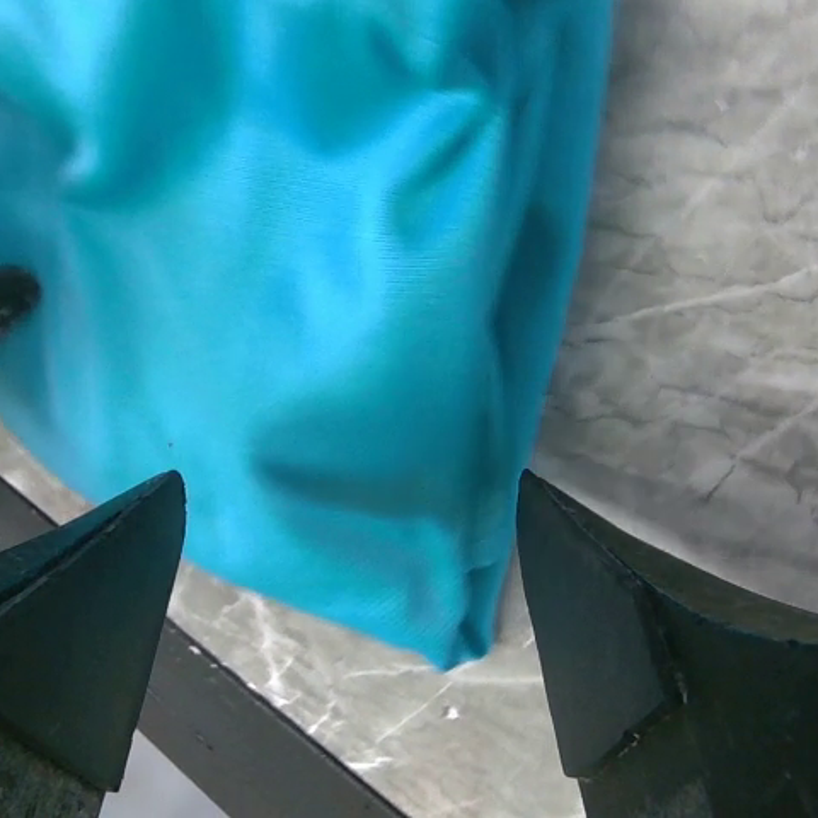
**Question:** What distance lies between the teal cloth at (x=295, y=217) and the tips of the gripper? (Unit: cm)
**Answer:** 6.0 centimeters

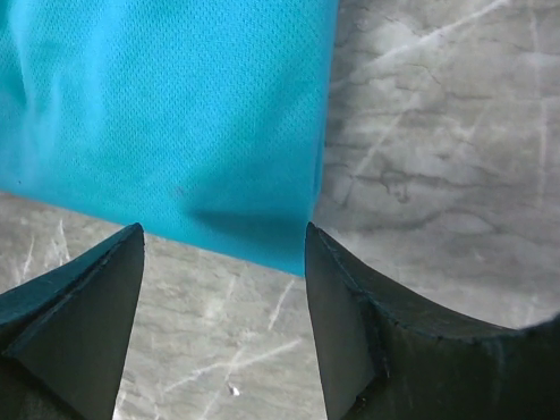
**Question:** What distance lies between the teal cloth at (x=119, y=67) and the tips of the gripper? (Unit: cm)
**Answer:** 6.8 centimeters

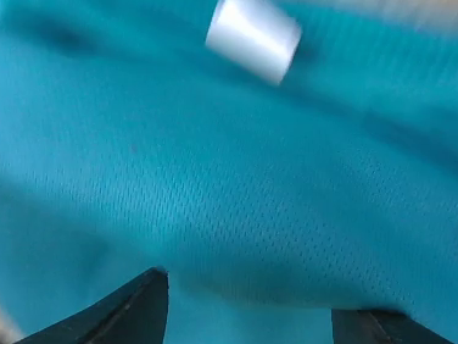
**Question:** What distance lies between the teal cloth at (x=434, y=176) and the tips of the gripper? (Unit: cm)
**Answer:** 6.3 centimeters

